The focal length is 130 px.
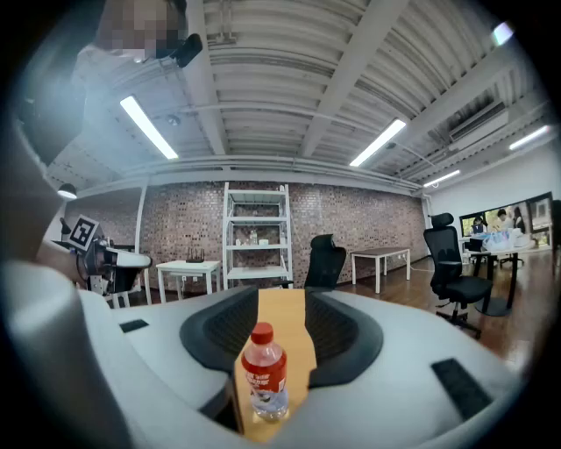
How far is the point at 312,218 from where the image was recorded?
8.961 ft

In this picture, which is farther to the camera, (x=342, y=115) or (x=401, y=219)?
(x=401, y=219)

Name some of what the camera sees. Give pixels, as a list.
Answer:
- bottle (264, 373)

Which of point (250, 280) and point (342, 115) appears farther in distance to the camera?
point (250, 280)

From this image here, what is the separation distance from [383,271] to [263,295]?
353.6 cm

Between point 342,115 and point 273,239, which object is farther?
point 273,239

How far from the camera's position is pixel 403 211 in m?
3.381

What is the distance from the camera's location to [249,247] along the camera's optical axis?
1.847 meters

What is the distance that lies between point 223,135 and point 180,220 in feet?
5.892

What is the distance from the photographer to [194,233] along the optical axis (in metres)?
2.298

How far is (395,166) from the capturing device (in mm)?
2860

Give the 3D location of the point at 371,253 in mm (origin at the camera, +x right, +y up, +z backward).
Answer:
(1831, -617, -2319)

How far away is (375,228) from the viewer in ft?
9.931

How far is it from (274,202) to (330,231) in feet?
4.368

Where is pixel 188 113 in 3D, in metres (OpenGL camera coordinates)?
(-1.343, 1.610, -1.407)

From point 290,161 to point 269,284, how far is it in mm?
2356

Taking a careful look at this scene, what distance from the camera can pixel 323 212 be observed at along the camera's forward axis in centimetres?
280.4

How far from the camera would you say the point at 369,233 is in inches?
116.50
